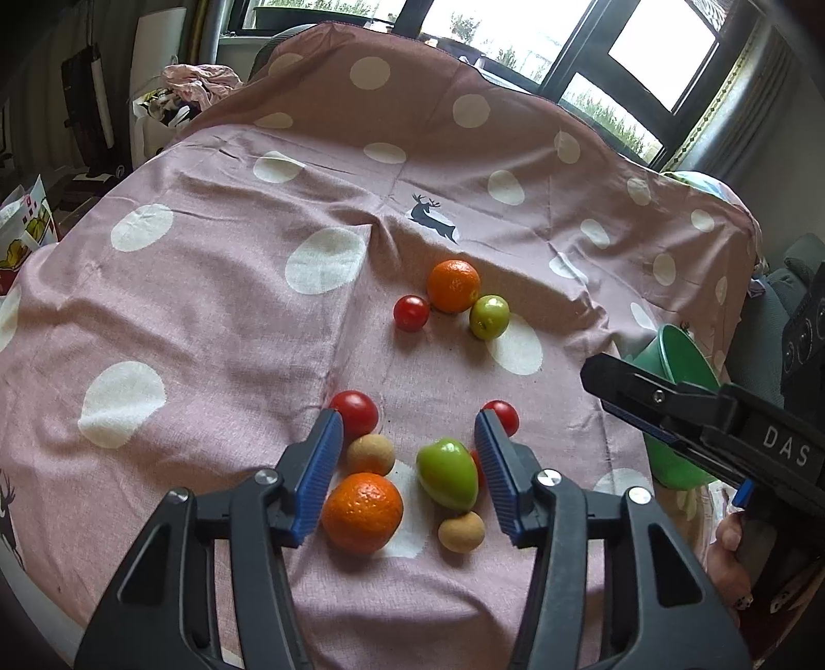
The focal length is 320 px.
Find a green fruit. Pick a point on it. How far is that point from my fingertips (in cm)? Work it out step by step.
Where the fingertips would meet: pixel (413, 419), depth ≈ 13.1 cm
Green fruit: pixel (489, 316), depth ≈ 24.8 cm
Forward = object depth - fingertip depth = 24.8 - 13.1 = 11.7 cm
Right of the fingertips ≈ 6.0 cm
Down from the fingertips ≈ -5.2 cm
Straight-line distance = √(forward² + right² + down²) = √(11.7² + 6.0² + (-5.2)²) = 14.1 cm
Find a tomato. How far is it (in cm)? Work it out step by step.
Pixel: (411, 313)
Edges: (406, 332), (415, 296)
Size in pixels = √((415 - 406)² + (332 - 296)²) = 37 px
Actual size ≈ 2.8 cm
Depth = focal length · actual size / size in pixels = 320 · 2.8 / 37 = 24.2 cm
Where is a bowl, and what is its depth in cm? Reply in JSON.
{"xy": [676, 361], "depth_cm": 30.0}
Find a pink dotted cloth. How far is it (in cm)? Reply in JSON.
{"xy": [216, 308], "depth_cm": 19.1}
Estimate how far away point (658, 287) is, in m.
0.49
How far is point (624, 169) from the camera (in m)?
0.49
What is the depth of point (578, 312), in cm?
30.9
